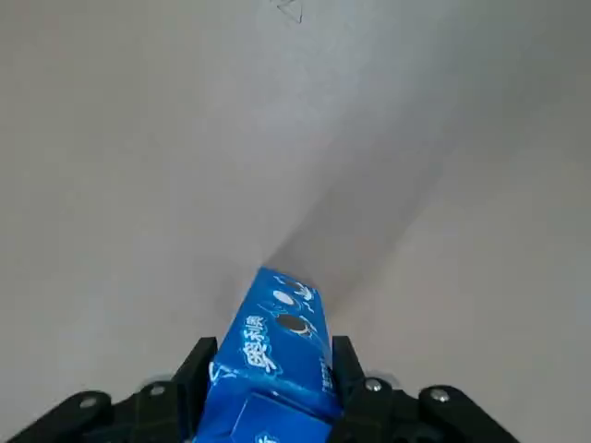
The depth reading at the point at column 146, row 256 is 29.8 centimeters.
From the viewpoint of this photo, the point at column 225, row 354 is 13.0 centimeters away.
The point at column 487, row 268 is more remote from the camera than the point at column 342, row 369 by 17.9 centimeters.
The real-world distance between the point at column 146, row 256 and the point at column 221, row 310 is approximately 7.7 centimeters.
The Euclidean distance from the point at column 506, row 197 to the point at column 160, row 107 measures 29.5 centimeters.
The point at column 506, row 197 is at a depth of 29.5 centimeters.
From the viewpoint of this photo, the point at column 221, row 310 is 30.1 centimeters away.
